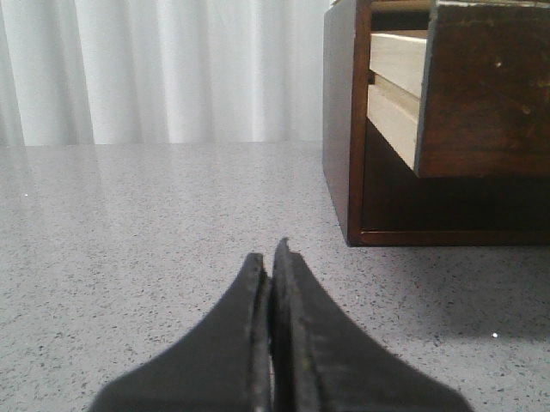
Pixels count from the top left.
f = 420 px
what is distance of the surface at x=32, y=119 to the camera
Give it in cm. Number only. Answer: 79
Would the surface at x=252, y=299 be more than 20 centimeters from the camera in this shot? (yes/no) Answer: No
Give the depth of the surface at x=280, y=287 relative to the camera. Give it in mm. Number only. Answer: 102
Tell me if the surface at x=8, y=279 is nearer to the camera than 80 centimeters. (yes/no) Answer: Yes
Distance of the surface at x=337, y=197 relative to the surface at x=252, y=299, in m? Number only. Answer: 0.35
